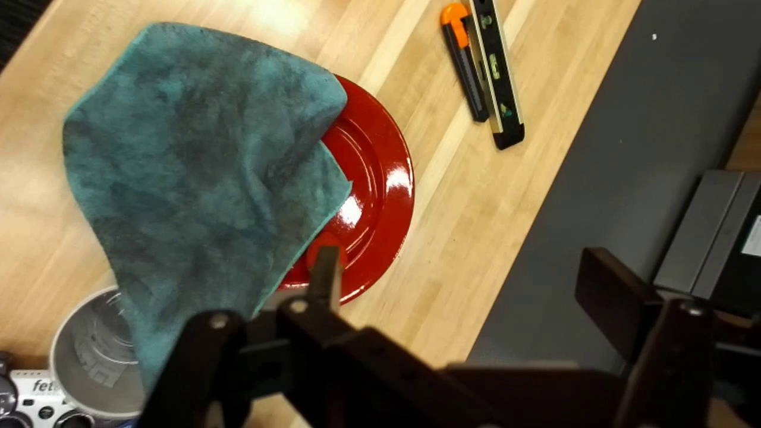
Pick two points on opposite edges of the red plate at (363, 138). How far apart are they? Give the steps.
Real span: about 21.8 cm
Edges: (358, 295), (373, 97)
Span in pixels = sqrt((373 - 358)^2 + (295 - 97)^2) = 199 px
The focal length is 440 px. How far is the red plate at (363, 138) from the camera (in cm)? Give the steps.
Depth = focal length * real span / span in pixels = 440 * 21.8 / 199 = 48.2 cm
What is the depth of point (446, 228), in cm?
56.2
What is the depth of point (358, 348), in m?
0.090
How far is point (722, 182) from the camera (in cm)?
225.9
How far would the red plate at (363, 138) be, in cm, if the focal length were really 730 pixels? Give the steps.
Depth = focal length * real span / span in pixels = 730 * 21.8 / 199 = 80.0 cm
